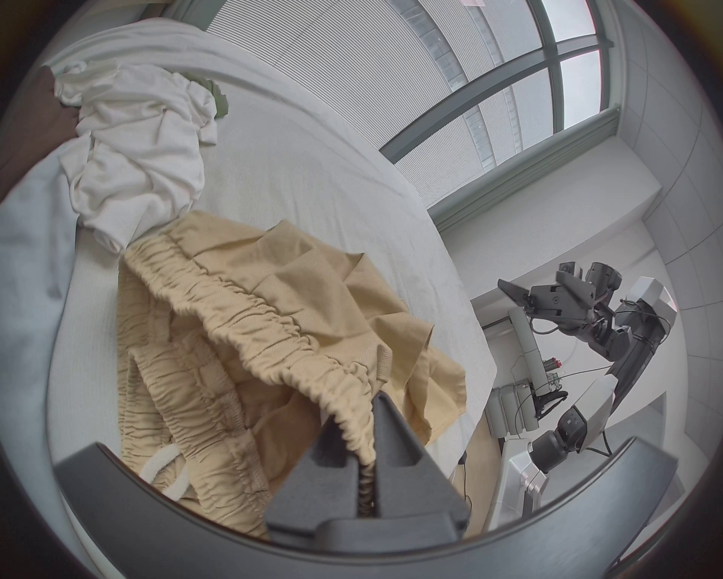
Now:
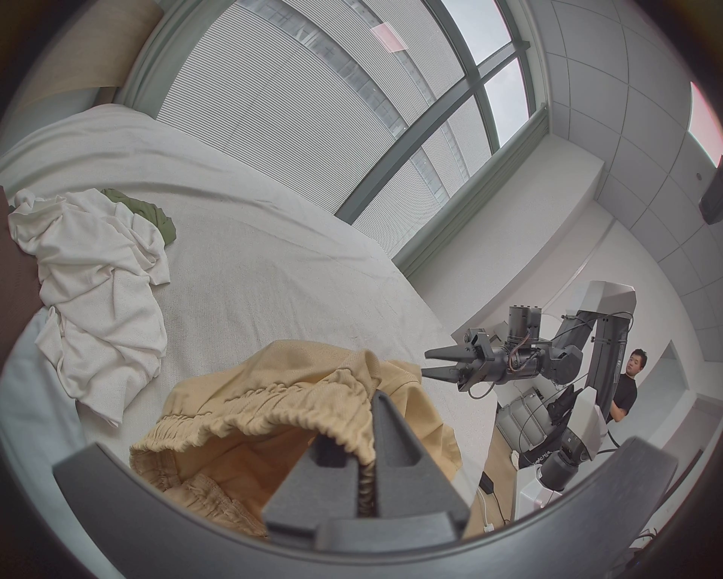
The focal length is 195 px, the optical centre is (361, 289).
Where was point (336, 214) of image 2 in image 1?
[379, 150]
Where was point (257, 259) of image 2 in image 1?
[304, 154]
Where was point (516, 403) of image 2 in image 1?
[507, 388]
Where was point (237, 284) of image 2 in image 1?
[283, 166]
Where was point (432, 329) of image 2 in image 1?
[455, 283]
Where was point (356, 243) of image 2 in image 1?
[397, 179]
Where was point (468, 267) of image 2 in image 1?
[501, 239]
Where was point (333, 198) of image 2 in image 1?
[377, 135]
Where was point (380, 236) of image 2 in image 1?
[420, 184]
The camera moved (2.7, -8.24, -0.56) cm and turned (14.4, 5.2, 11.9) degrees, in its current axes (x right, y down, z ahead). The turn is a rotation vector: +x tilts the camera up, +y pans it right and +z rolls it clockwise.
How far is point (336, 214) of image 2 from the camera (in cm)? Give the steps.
Match in image 1: (379, 150)
Lens distortion: too large to triangulate
Depth: about 143.5 cm
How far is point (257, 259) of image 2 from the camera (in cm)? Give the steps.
Match in image 1: (304, 154)
Lens distortion: too large to triangulate
Depth: about 36.7 cm
